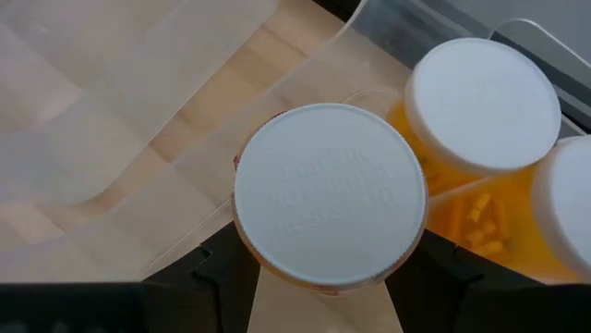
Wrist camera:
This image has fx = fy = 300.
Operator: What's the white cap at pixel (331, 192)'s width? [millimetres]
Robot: around 43 millimetres
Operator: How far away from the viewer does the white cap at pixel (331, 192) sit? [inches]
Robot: around 2.7 inches
